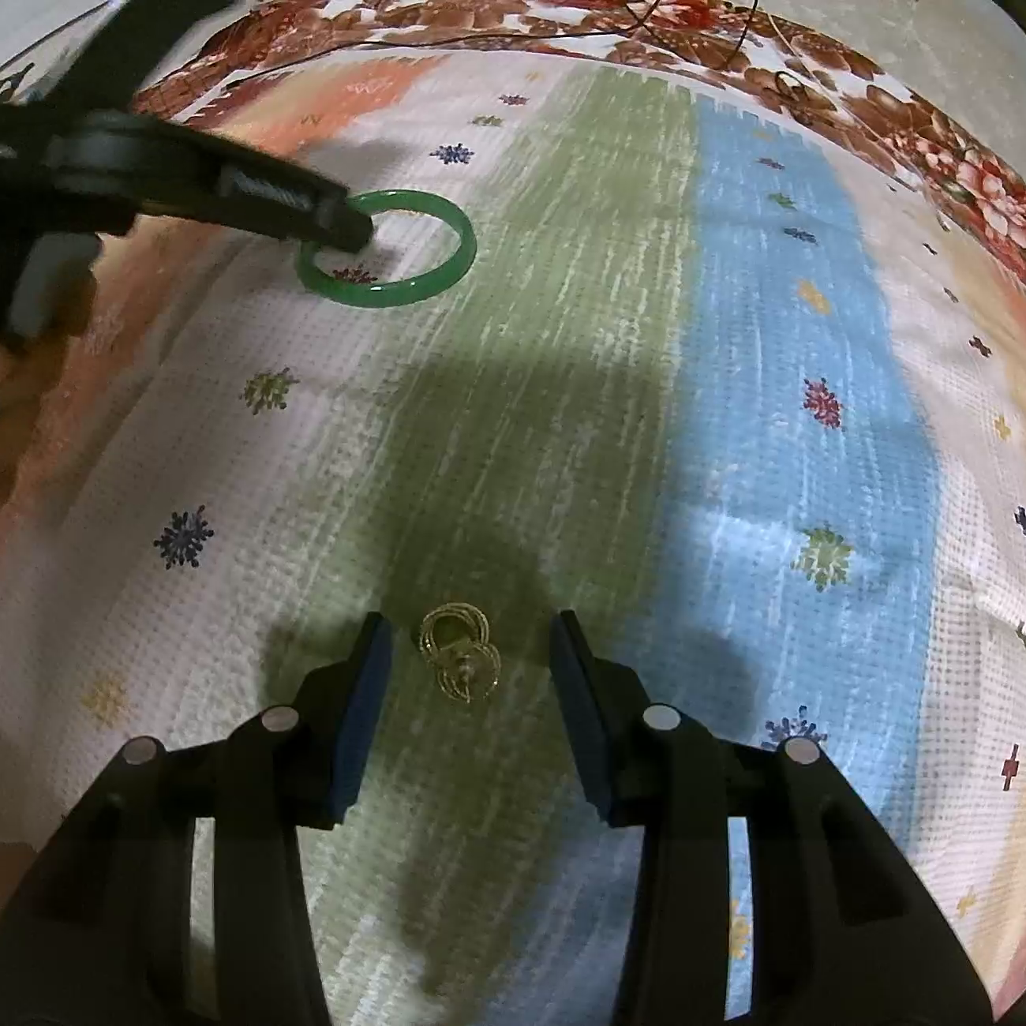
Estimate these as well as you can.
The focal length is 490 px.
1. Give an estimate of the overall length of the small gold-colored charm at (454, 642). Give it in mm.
Probably 26 millimetres.
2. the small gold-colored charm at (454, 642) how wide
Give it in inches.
Just about 0.6 inches.
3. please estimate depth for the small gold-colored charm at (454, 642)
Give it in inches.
Approximately 4.7 inches.
